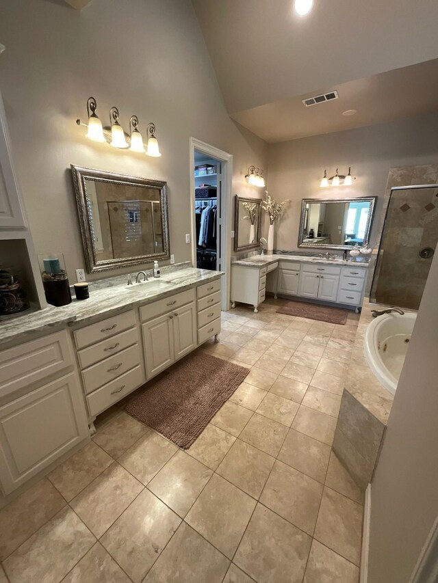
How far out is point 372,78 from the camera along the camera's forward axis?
2.26 metres

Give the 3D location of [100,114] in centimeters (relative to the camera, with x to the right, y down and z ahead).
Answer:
(-92, -138, 185)

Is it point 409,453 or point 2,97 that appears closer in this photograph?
point 409,453

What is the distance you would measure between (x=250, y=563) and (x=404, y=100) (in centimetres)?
431

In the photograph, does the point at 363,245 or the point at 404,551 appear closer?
the point at 404,551

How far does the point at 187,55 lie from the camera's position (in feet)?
8.01

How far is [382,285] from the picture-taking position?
3166mm

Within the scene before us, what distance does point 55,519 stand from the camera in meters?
1.21

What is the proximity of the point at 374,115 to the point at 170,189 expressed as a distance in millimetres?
2913

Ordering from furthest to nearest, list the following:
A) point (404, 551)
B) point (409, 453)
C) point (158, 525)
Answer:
1. point (158, 525)
2. point (409, 453)
3. point (404, 551)

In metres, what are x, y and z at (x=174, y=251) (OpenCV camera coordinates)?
(-0.50, -0.45, 2.71)

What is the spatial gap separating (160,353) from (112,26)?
2.60m

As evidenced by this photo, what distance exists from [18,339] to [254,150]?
4038 millimetres

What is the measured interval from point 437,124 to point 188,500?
4820 millimetres

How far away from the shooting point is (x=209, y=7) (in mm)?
2264

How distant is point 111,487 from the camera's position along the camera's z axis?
4.43ft

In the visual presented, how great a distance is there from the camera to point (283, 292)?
433 centimetres

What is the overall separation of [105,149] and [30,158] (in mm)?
562

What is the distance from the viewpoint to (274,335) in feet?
10.0

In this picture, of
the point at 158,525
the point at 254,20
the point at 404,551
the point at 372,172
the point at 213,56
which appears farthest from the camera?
the point at 372,172

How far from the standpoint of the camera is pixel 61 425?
1430mm

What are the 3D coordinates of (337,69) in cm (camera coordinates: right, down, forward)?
(114, -214, 229)

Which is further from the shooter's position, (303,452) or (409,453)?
(303,452)
